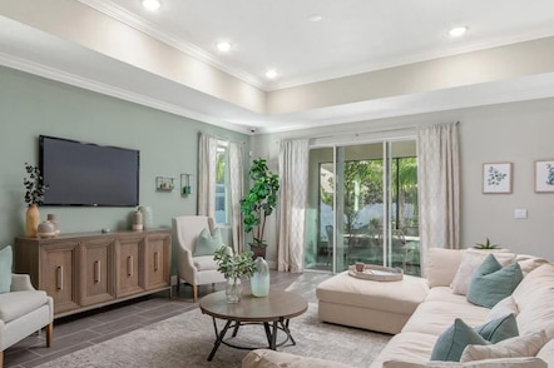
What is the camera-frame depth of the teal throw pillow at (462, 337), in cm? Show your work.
Edge pixels: (466, 323), (431, 361)
Actual size parallel to the image plane ≈ 19.9 cm
Size in the image = √((466 − 431)² + (361 − 323)²) = 52 px
Focal length ≈ 370 px
Distance = focal length × actual size ÷ size in the image = 370 × 19.9 ÷ 52 = 141.6 cm
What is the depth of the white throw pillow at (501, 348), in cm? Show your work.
Edge pixels: (460, 359), (547, 341)
Actual size parallel to the image plane ≈ 31.3 cm
Size in the image = √((547 − 460)² + (359 − 341)²) = 89 px
Distance = focal length × actual size ÷ size in the image = 370 × 31.3 ÷ 89 = 130.1 cm
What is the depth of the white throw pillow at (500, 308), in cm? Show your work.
Edge pixels: (486, 317), (517, 309)
Actual size parallel to the image plane ≈ 18.8 cm
Size in the image = √((517 − 486)² + (317 − 309)²) = 32 px
Distance = focal length × actual size ÷ size in the image = 370 × 18.8 ÷ 32 = 217.4 cm
